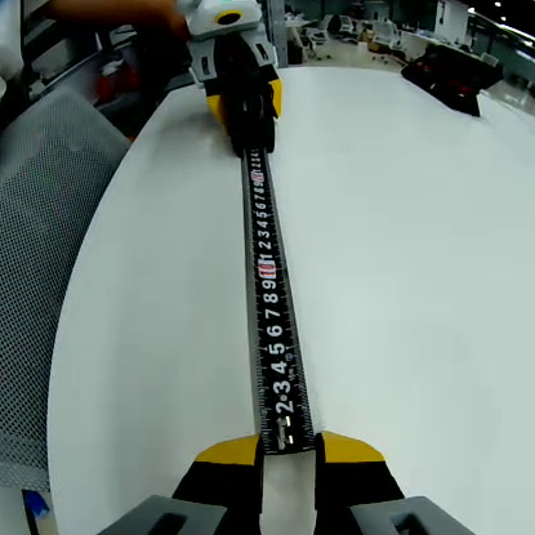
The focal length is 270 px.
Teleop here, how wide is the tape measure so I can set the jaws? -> Side to side, the width of the tape measure is about 2.3 centimetres.
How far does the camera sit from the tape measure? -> The tape measure appears at a camera distance of 11.5 centimetres.
